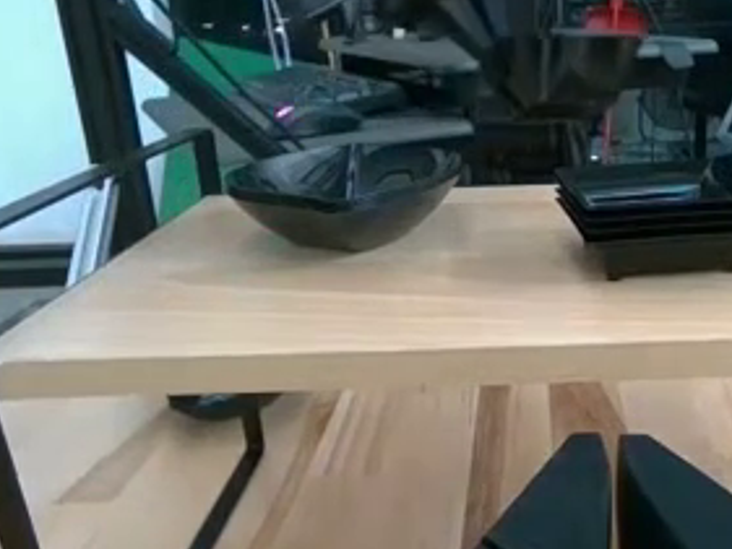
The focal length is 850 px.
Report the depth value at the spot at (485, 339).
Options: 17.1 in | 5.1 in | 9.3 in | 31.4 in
9.3 in

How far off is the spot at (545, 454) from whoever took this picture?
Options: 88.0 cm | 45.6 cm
45.6 cm

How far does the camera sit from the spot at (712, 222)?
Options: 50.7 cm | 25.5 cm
25.5 cm

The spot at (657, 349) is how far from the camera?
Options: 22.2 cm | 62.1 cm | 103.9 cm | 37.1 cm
22.2 cm

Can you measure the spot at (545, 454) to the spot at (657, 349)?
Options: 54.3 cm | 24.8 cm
24.8 cm

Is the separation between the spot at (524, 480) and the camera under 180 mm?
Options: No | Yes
No

